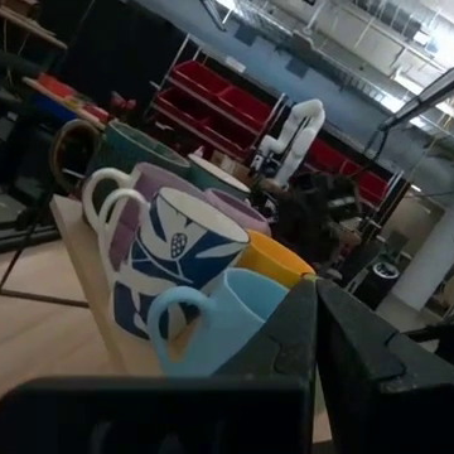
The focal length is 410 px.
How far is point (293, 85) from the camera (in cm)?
474.7
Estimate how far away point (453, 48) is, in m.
3.749
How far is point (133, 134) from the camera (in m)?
0.492
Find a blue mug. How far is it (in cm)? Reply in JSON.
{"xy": [191, 241], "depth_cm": 29.3}
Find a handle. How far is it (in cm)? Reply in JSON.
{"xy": [106, 174], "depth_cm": 38.3}
